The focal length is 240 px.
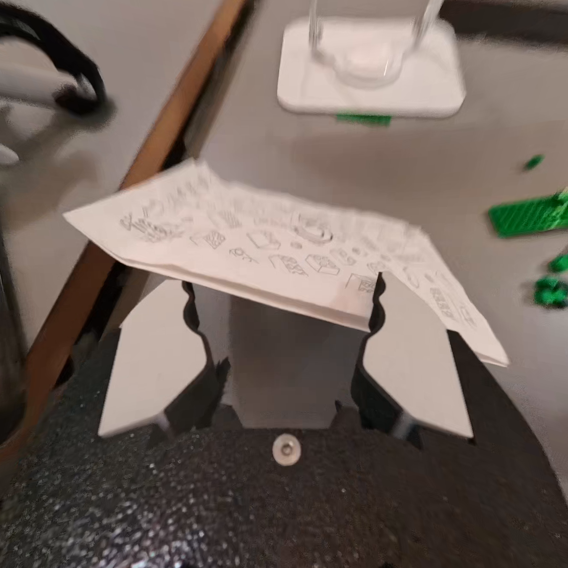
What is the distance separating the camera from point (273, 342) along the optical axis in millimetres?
211

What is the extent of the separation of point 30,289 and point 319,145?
29.9cm

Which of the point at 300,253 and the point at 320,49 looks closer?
the point at 300,253

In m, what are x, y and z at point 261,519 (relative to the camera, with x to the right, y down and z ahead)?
(-0.004, 0.040, 0.041)

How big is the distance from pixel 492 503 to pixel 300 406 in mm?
162

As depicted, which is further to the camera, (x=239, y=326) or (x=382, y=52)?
(x=382, y=52)

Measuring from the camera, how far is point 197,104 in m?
0.30

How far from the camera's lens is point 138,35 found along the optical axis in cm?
27.2

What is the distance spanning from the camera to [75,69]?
220mm

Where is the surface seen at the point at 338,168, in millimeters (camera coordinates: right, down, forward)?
(61, -129, 266)

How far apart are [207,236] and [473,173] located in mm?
290

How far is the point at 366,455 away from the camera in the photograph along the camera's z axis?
1.93 inches

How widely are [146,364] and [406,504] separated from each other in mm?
71

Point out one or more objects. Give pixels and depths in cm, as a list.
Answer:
- green bricks [531,219]: 23.0 cm
- paper bag [276,261]: 14.4 cm

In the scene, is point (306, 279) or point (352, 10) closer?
point (306, 279)

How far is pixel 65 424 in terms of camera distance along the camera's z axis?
2.24 inches

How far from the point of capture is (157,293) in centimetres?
10.2

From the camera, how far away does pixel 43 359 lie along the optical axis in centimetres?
17.3
